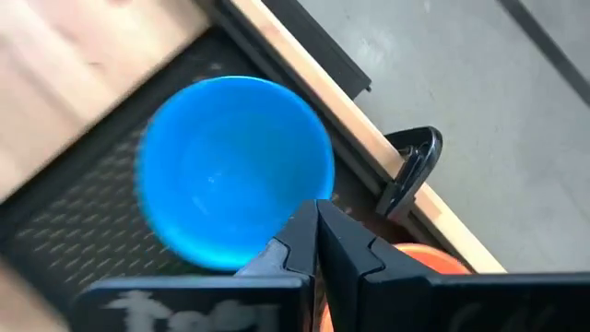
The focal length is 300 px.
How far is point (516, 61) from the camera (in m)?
1.199
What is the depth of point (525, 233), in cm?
118.4
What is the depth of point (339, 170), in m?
0.247
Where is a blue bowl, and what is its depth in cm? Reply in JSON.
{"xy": [236, 158], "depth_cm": 22.6}
